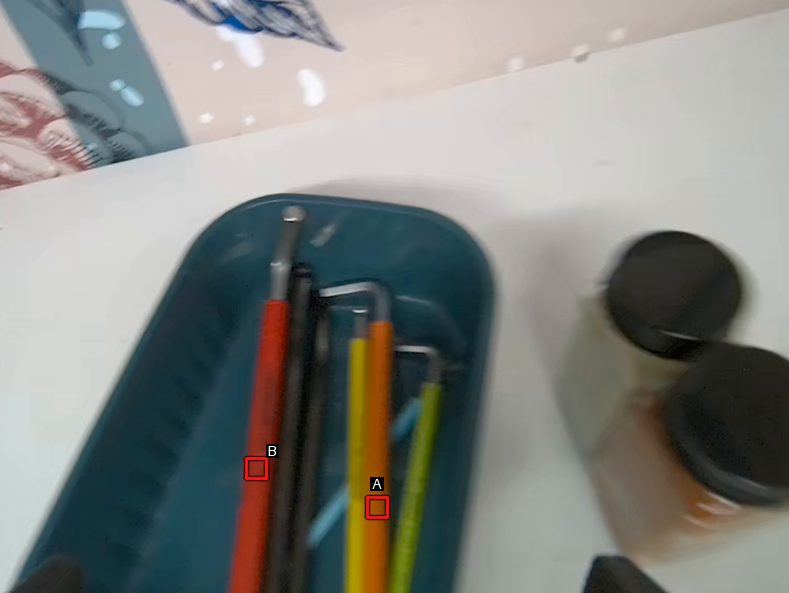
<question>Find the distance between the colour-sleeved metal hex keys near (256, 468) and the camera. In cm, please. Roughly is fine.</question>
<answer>25 cm.</answer>
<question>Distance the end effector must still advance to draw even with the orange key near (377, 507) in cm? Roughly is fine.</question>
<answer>11 cm.</answer>
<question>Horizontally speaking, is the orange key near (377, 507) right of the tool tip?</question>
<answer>Yes.</answer>
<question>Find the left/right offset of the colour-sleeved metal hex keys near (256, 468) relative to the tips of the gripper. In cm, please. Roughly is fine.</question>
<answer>Left by 3 cm.</answer>
